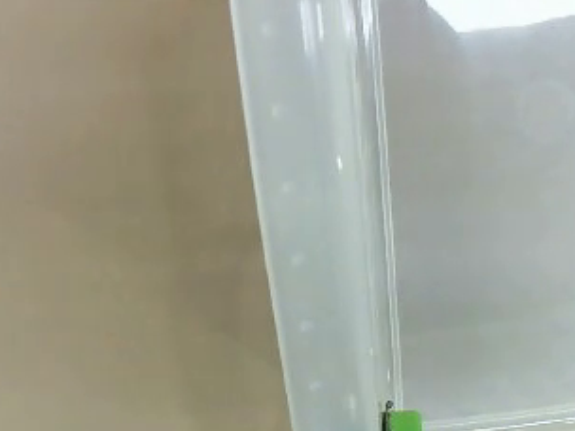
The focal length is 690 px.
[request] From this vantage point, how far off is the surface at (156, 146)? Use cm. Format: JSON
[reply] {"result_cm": 16.3}
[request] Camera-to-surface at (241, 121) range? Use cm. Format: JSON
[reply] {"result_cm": 16.0}
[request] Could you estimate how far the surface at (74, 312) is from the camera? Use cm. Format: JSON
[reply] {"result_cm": 18.1}
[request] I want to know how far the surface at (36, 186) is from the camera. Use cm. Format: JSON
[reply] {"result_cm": 16.9}
